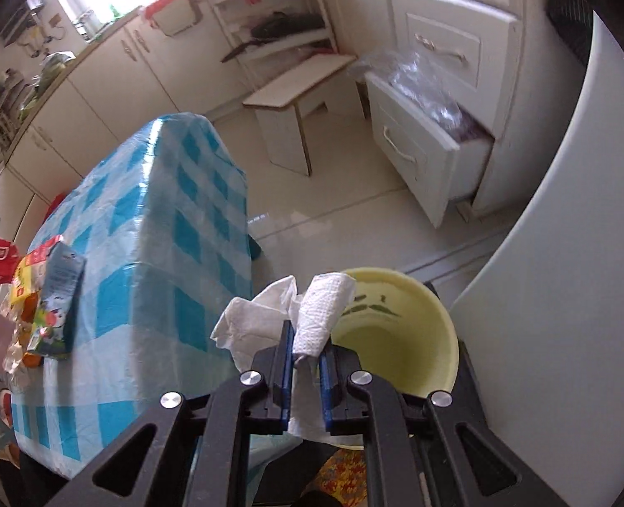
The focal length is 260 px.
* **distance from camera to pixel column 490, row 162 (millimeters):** 369
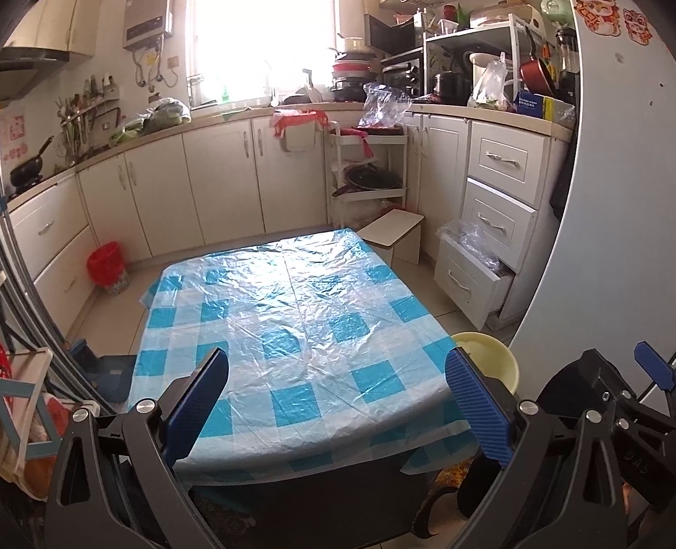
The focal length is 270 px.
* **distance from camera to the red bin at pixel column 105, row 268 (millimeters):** 1063
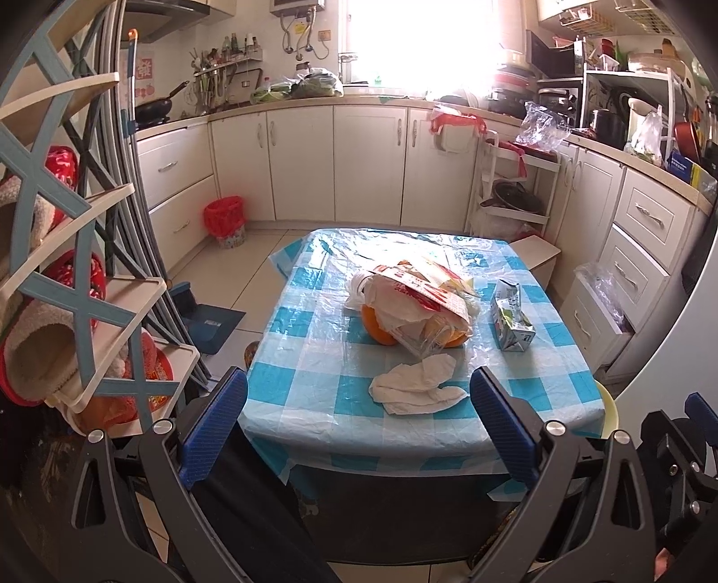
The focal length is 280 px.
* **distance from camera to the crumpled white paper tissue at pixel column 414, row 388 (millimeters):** 302
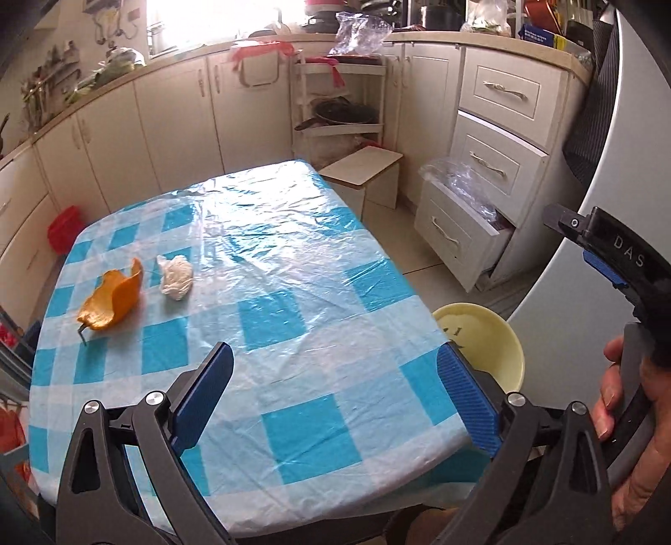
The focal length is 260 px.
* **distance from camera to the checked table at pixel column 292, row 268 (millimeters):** 269
